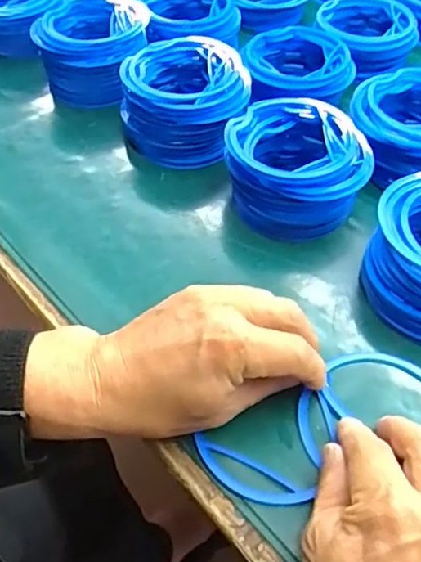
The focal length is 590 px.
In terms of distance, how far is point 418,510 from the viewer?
10.18 inches

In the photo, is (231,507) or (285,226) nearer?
(231,507)

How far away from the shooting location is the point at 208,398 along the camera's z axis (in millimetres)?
309

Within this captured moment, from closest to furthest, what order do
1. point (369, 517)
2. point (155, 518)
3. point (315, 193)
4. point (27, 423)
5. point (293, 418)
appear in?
point (369, 517) < point (27, 423) < point (293, 418) < point (315, 193) < point (155, 518)

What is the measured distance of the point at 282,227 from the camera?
438mm

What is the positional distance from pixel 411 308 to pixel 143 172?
24.1 cm

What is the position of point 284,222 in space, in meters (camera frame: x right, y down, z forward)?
(0.055, -0.044, 0.437)

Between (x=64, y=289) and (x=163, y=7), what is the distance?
1.209 ft

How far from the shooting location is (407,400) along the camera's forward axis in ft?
1.207

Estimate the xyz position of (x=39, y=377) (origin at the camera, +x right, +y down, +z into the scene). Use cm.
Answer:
(-8.9, 5.0, 30.8)

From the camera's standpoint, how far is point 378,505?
0.262 meters

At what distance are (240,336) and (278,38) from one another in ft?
1.199

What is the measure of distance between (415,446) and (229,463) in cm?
10.2

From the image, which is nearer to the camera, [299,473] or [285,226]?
[299,473]

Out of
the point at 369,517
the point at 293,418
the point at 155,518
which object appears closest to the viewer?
the point at 369,517

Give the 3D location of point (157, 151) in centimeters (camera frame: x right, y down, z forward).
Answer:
(-4.6, -11.1, 49.6)

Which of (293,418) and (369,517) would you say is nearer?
(369,517)

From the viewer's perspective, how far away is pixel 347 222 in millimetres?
453

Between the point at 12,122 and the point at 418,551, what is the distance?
18.22 inches

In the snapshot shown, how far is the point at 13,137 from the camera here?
51.6 centimetres

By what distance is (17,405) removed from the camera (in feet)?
0.990

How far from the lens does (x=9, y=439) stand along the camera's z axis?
309mm

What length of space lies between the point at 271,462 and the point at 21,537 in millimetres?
326
